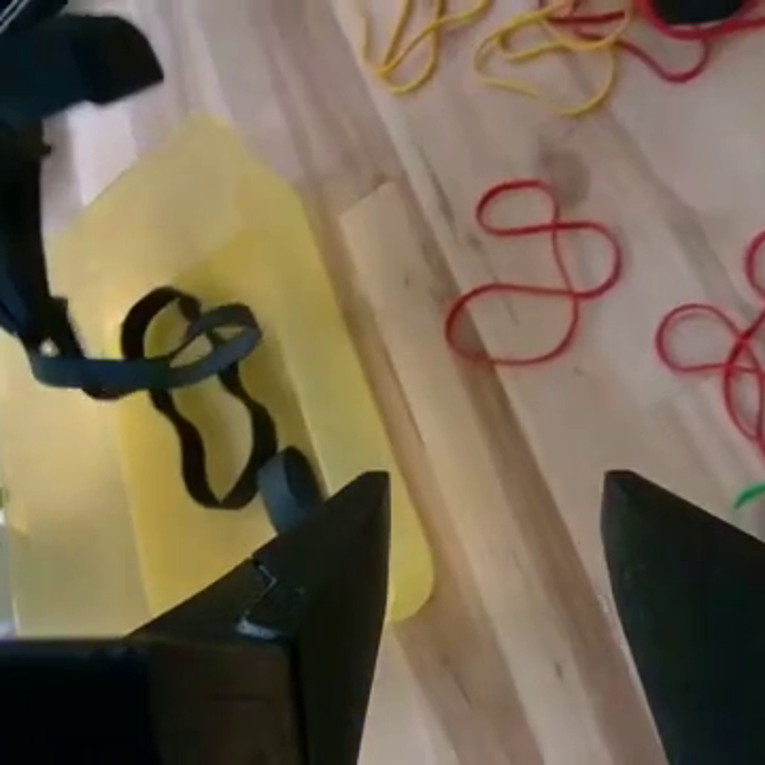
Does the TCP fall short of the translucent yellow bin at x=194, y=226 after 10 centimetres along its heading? Yes.
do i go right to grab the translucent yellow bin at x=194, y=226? No.
